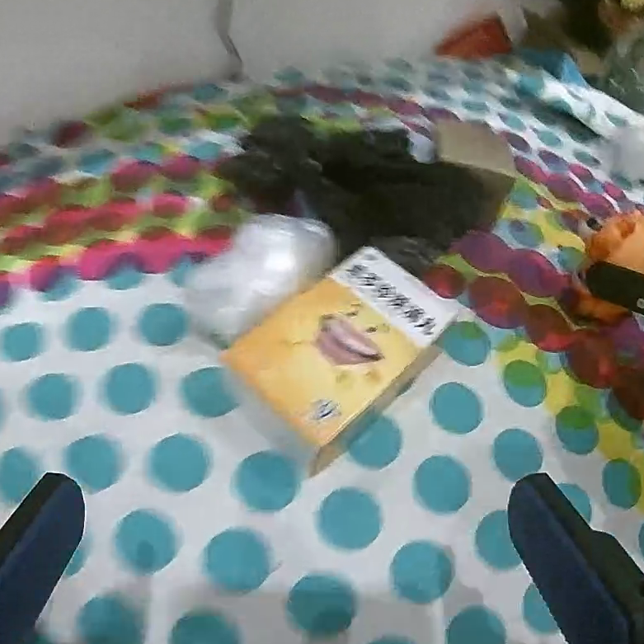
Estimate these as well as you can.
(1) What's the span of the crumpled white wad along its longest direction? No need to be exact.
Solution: 7cm
